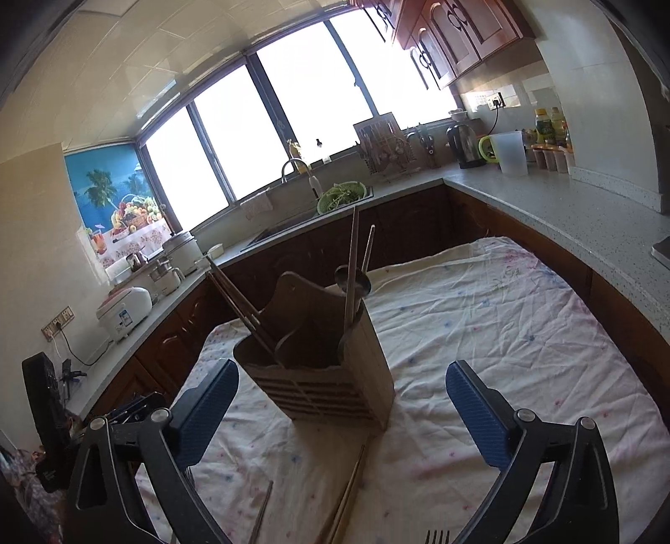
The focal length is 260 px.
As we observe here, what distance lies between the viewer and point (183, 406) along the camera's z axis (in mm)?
71

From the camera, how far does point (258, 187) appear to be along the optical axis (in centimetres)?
191.1

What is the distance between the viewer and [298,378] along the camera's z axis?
247 mm

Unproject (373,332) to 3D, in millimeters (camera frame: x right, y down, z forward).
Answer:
(34, 47, 262)

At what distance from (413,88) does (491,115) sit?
62.5 cm

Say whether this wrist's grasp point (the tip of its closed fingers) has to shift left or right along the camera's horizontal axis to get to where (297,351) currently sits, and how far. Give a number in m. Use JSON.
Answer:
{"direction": "left", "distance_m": 0.045}

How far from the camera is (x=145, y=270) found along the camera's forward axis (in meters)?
1.475

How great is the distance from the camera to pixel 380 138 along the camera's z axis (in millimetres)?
1331

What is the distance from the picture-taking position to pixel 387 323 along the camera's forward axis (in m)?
0.433

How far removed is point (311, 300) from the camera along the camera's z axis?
272mm

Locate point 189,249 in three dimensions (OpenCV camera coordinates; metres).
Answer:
(-1.093, -0.275, 1.629)

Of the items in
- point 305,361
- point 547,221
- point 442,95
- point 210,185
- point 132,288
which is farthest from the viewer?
point 210,185

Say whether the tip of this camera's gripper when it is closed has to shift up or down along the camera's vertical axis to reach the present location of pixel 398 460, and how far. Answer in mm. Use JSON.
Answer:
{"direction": "down", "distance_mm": 145}

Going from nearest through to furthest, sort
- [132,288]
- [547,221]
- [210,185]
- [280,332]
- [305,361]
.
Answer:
1. [305,361]
2. [280,332]
3. [547,221]
4. [132,288]
5. [210,185]

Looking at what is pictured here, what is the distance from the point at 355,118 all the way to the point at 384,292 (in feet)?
5.354

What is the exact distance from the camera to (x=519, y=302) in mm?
327

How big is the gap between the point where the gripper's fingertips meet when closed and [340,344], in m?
0.084

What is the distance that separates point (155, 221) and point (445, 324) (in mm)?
2436

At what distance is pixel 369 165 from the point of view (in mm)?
1413

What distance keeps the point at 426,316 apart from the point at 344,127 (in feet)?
5.622

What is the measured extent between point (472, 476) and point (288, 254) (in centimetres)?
127.9

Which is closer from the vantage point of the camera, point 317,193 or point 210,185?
point 317,193

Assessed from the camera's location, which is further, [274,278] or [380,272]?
[274,278]

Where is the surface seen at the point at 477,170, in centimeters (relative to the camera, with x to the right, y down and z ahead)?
(62.4, -53.4, 97.0)

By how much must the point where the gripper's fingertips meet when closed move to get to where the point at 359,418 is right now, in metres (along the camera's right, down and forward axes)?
(0.020, 0.111, 0.134)

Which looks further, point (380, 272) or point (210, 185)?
point (210, 185)

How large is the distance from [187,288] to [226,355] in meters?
0.937
